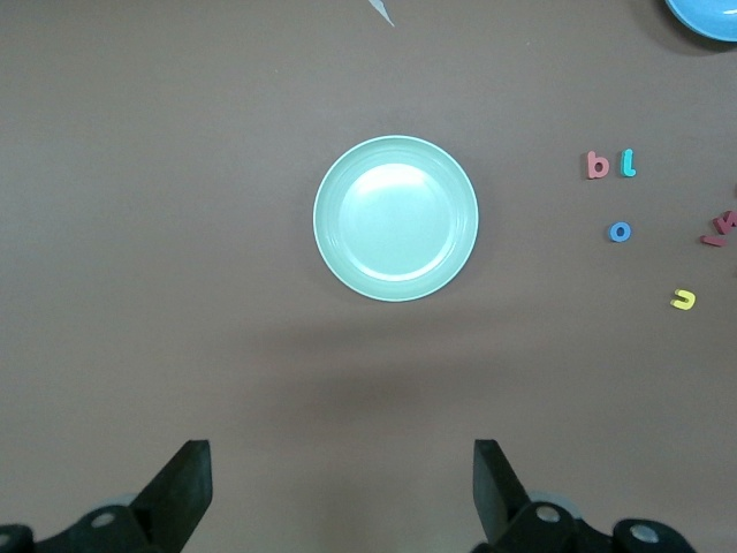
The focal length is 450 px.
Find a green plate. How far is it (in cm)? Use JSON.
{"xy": [395, 218], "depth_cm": 55.4}
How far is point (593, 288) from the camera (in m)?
0.569
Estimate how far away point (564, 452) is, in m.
0.602
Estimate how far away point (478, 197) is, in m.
0.555
